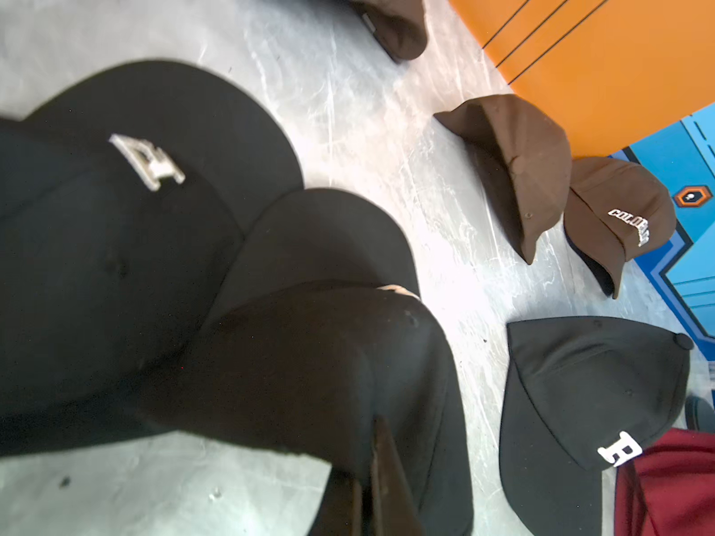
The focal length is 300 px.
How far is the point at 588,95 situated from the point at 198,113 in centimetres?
57.4

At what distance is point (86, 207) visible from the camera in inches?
4.31

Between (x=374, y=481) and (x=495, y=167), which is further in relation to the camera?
(x=495, y=167)

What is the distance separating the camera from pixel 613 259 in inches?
17.36

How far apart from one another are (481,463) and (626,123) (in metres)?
0.54

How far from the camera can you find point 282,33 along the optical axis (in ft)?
0.92

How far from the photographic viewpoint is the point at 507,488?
0.28 meters

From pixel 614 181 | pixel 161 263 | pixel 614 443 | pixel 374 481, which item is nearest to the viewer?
pixel 374 481

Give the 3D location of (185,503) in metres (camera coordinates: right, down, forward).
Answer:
(-0.093, 0.120, 0.169)

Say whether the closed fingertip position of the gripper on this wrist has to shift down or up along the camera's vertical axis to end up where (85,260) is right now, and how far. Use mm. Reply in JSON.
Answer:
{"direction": "up", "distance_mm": 52}

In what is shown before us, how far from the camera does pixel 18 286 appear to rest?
0.10 metres

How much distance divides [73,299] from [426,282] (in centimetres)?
24.8

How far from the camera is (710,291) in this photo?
576 millimetres

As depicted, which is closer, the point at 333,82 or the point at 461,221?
the point at 333,82

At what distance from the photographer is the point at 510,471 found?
282mm

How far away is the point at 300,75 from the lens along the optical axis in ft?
0.92

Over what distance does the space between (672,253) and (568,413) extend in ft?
1.71

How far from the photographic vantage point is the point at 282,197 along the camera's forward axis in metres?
0.21

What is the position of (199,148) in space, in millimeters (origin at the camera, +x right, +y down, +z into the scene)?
(-99, -70, 190)

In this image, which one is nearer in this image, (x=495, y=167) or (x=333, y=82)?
(x=333, y=82)

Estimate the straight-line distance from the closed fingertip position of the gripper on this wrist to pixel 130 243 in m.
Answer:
0.11

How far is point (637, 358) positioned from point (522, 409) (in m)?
0.12

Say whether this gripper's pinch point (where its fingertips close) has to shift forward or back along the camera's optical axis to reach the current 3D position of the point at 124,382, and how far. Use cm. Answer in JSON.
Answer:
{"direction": "forward", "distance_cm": 3.2}

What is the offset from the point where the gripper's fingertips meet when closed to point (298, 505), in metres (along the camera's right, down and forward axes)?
(-0.040, 0.092, 0.098)

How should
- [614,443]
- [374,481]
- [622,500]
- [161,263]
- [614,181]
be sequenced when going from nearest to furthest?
[374,481] → [161,263] → [614,443] → [622,500] → [614,181]

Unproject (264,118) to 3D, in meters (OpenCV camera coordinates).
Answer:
(-0.068, -0.103, 0.221)

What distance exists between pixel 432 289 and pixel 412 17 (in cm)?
23.1
